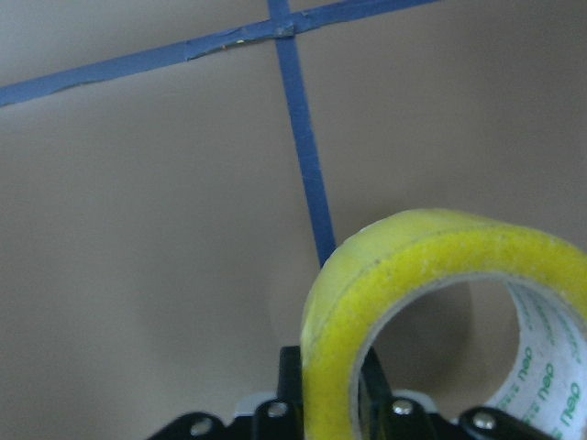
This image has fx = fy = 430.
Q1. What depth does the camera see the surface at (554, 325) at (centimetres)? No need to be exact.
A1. Around 16 centimetres.

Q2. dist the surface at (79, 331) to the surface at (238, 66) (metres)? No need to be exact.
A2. ~0.16 metres

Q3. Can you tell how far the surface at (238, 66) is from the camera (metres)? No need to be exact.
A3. It's about 0.21 metres away.

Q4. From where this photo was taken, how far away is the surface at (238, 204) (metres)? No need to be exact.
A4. I'd estimate 0.22 metres.

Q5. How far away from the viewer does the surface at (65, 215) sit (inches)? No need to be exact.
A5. Approximately 9 inches.

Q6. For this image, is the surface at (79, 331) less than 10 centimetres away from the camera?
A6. No.

